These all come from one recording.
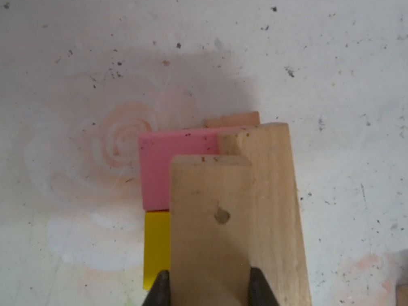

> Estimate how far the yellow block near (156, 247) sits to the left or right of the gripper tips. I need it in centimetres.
left: 2.1
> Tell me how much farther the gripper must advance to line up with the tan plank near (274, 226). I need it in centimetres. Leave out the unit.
1.3
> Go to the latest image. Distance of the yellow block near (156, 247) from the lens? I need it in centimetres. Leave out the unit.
11.0
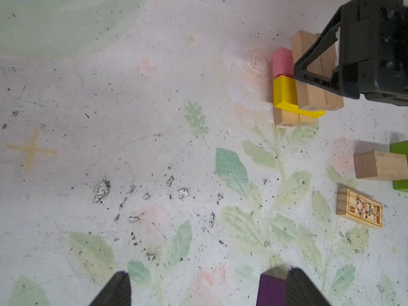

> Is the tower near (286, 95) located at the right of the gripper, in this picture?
Yes
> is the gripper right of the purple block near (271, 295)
No
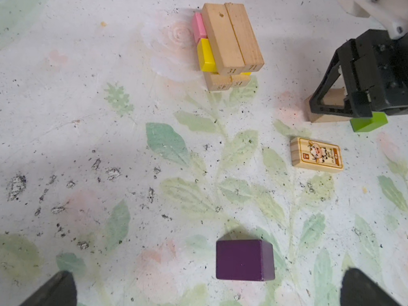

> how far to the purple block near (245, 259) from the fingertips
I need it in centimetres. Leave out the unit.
14.7
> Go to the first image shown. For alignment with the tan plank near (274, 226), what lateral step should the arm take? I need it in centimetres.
right: 2.4
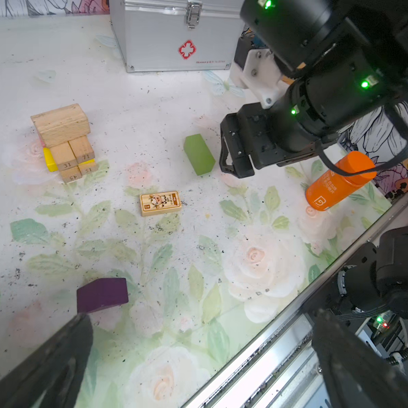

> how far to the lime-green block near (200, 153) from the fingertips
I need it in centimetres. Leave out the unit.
32.2
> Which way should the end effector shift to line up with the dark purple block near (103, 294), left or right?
left
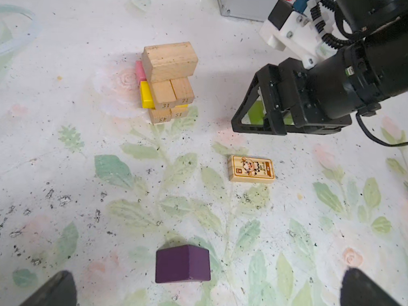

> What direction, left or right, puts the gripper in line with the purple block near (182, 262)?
left
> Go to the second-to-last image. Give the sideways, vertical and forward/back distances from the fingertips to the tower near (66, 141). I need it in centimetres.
left: 19.0; up: 0.7; forward: 25.9
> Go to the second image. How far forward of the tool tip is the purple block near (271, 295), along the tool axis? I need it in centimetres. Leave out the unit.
10.2
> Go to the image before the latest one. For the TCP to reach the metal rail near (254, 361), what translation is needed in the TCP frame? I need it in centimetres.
right: 6.6; down: 22.3; forward: 11.3
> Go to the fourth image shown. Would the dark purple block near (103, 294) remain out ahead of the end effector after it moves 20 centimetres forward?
No
